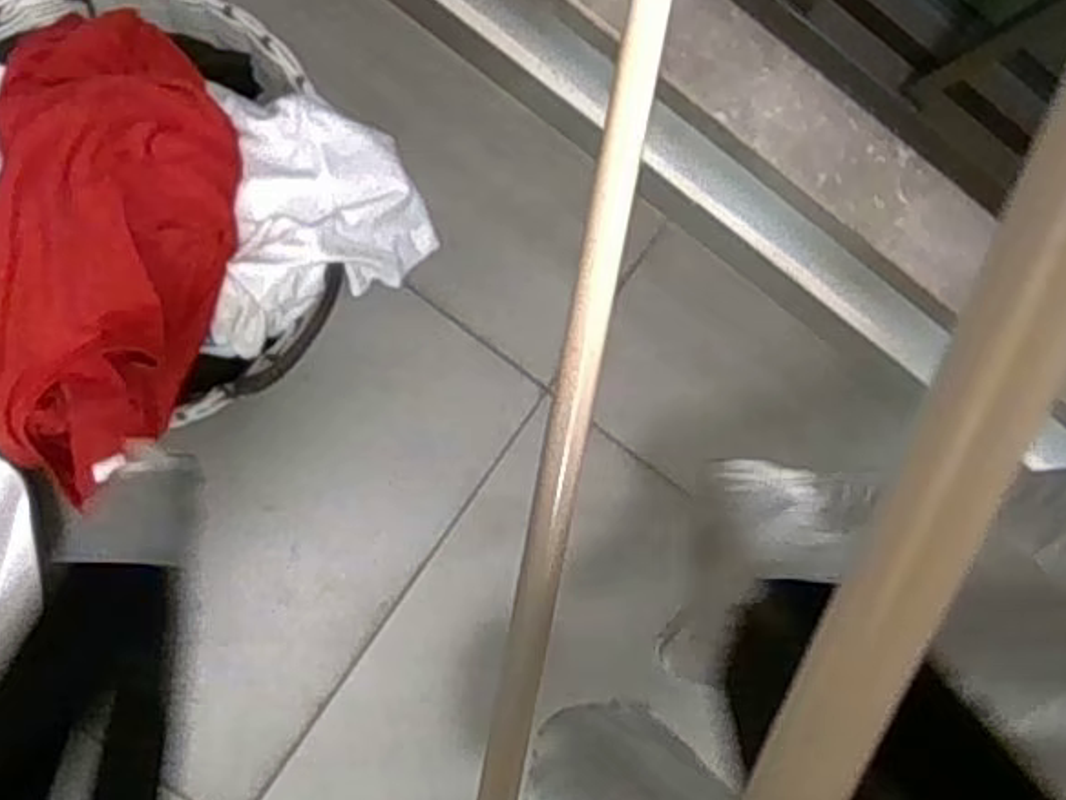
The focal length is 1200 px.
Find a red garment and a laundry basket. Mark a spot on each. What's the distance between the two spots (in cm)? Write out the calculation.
Red garment: pixel (104, 225), depth ≈ 93.7 cm
Laundry basket: pixel (203, 21), depth ≈ 99.5 cm
Offset across the image ≈ 19.9 cm
Depth offset = 99.5 − 93.7 = 5.8 cm
Straight-line distance = √(offset across the image² + depth offset²) = √(19.9² + 5.8²) = 20.7 cm
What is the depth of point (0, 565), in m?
1.100
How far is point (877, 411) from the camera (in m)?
1.437
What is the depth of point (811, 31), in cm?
106.3
